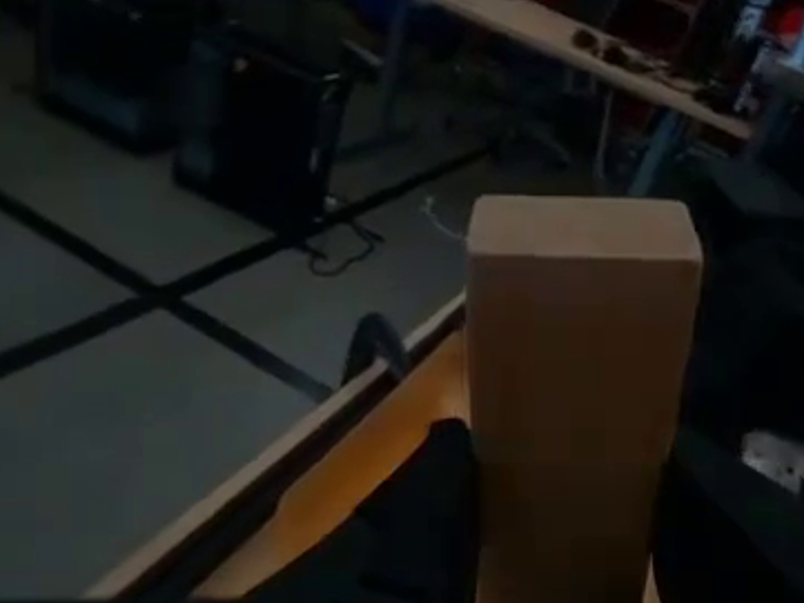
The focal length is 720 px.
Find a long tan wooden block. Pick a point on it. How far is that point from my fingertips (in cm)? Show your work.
Where the fingertips would meet: pixel (570, 461), depth ≈ 11.0 cm
Long tan wooden block: pixel (582, 399), depth ≈ 8.5 cm
Forward = object depth - fingertip depth = 8.5 - 11.0 = -2.5 cm
Right of the fingertips ≈ -0.1 cm
Down from the fingertips ≈ -1.2 cm
Straight-line distance = sqrt(forward^2 + right^2 + down^2) = sqrt((-2.5)^2 + (-0.1)^2 + (-1.2)^2) = 2.8 cm
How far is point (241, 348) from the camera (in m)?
1.829
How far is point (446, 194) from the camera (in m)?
2.996
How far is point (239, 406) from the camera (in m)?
1.656
